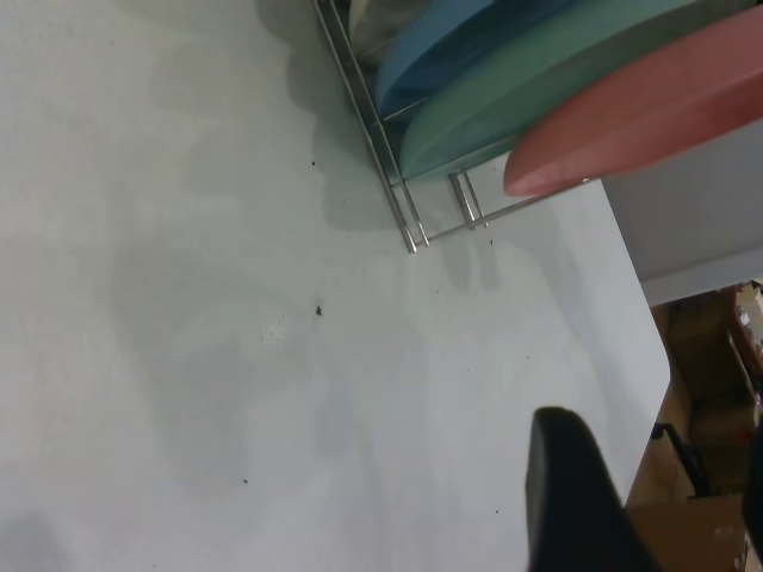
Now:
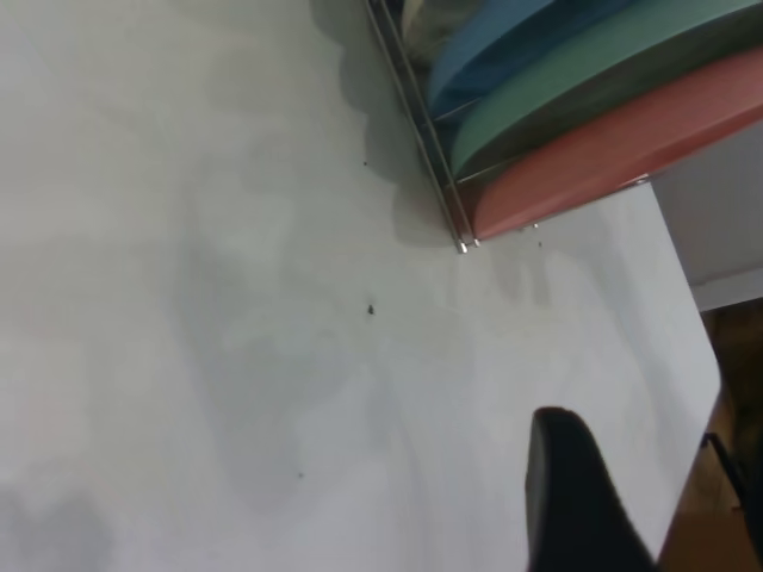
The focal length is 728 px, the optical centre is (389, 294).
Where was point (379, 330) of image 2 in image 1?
[329, 330]
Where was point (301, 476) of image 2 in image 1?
[248, 477]
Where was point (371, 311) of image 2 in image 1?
[319, 312]
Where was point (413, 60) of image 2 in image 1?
[361, 59]
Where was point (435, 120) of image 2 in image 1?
[384, 120]
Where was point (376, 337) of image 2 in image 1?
[325, 337]
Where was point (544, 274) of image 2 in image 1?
[495, 271]
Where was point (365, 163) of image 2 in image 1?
[313, 163]
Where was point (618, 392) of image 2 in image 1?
[569, 386]
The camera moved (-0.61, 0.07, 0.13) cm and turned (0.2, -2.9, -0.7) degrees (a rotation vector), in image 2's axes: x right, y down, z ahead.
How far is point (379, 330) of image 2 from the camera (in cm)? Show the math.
Match in image 1: (329, 330)
Lens distortion: small
With the camera's turn undone = (329, 330) rotated by (-0.2, 2.9, 0.7) degrees = (366, 332)
Shift in x = 366 - 379 = -13 px
Pixels from centre = 366 - 389 = -23 px
Depth = (focal length * move right - pixels from centre * move ahead) / shift = (728 * (-0.61) - (-23) * 0.13) / (-13) = (-444.08 - (-2.99)) / (-13) = -441.09 / (-13) = 33.9 cm
